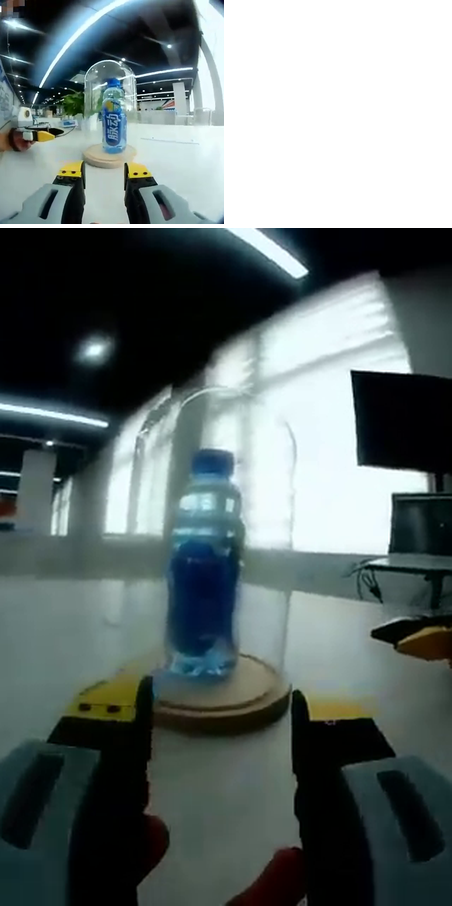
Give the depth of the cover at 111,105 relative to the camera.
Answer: Approx. 252 millimetres
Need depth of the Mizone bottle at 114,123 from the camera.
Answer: Approx. 253 millimetres
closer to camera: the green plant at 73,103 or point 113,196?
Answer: Point 113,196
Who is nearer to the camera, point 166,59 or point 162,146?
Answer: Point 162,146
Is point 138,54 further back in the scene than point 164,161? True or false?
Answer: True
